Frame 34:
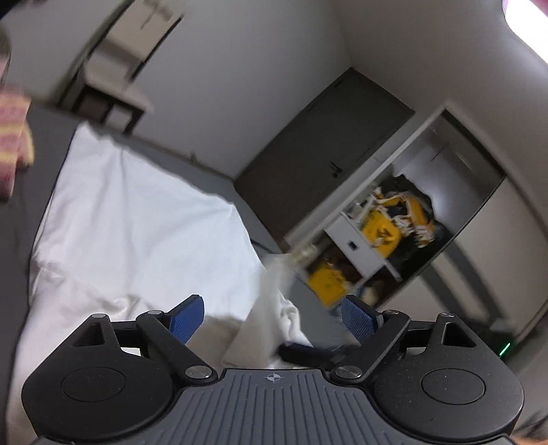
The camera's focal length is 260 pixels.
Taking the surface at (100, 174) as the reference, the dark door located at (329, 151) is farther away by 2.24 m.
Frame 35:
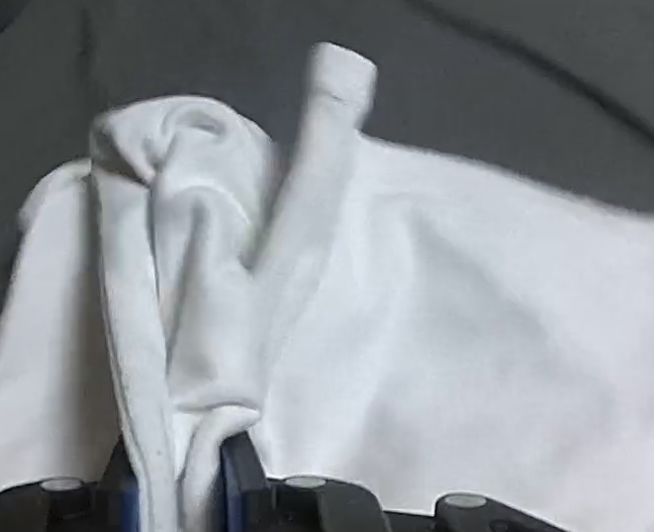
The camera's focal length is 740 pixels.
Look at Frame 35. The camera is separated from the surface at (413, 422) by 0.17 m.
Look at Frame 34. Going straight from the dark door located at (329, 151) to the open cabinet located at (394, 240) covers 1.20 m.
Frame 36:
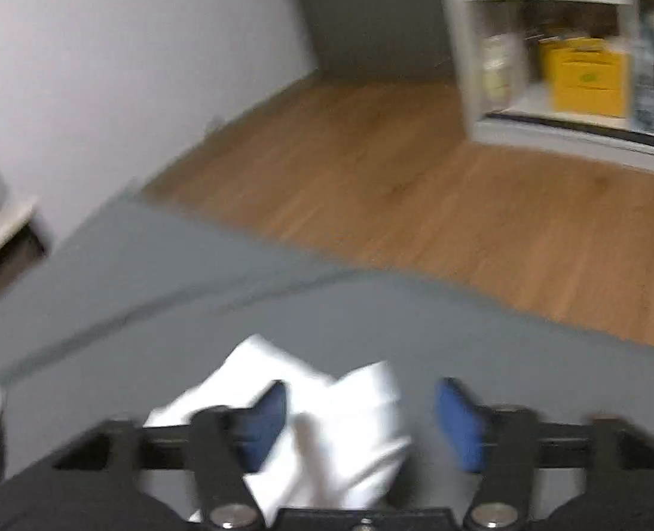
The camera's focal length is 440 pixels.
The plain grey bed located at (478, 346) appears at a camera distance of 0.26 m.
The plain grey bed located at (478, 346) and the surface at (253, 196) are 1.32 m apart.
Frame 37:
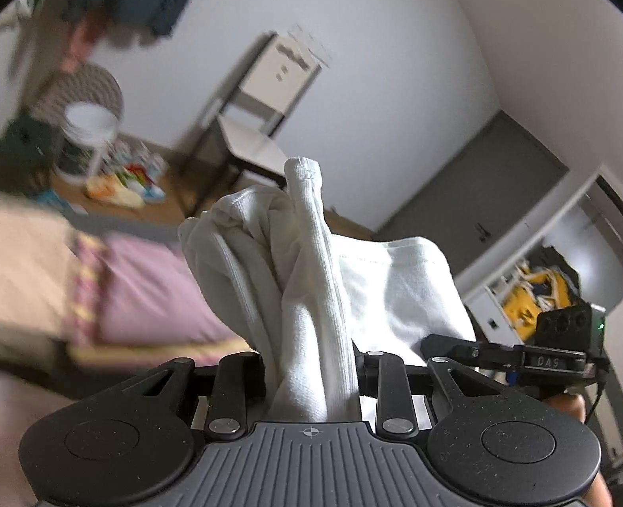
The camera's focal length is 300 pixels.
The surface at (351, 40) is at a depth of 1.37 m.
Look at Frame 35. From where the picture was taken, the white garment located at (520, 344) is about 0.19 m away.
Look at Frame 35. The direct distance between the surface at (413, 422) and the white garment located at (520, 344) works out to 0.04 m.
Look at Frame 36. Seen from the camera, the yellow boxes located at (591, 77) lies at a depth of 1.16 m.
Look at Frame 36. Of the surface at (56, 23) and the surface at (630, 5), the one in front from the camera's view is the surface at (630, 5).
